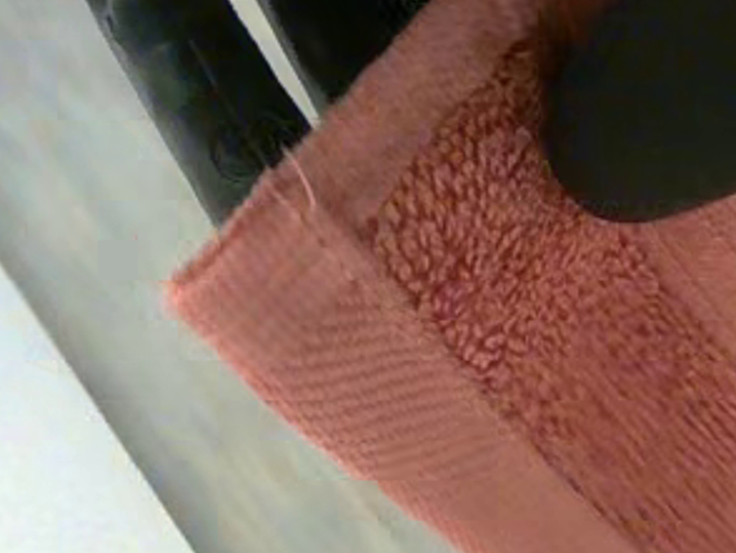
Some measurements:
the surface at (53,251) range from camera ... 764 millimetres
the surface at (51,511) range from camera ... 678 millimetres
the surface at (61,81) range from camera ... 772 millimetres
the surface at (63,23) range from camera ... 773 millimetres
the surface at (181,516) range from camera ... 689 millimetres
